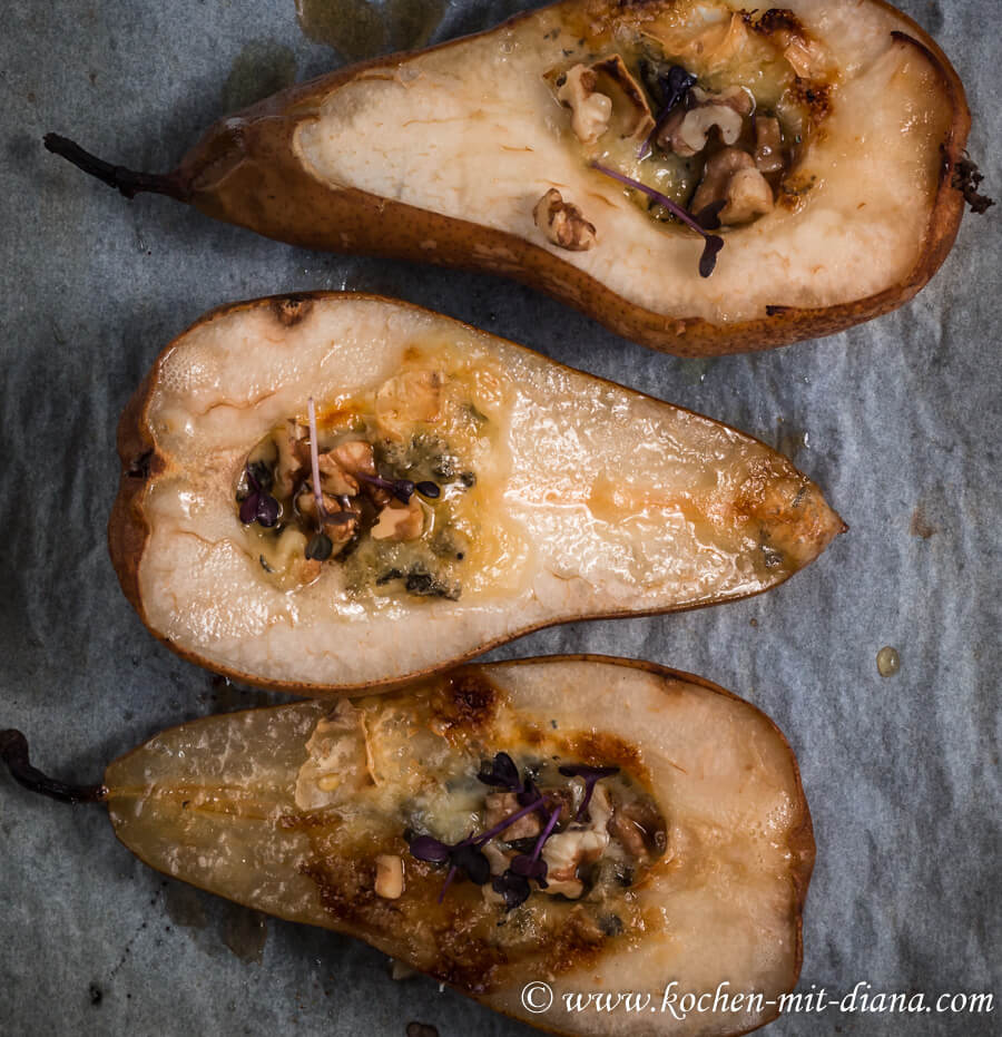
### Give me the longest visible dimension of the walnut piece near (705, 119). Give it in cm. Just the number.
1.5

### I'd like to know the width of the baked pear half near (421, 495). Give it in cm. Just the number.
5.2

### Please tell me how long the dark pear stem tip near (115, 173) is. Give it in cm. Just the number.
2.3

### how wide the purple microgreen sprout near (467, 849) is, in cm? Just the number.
0.7

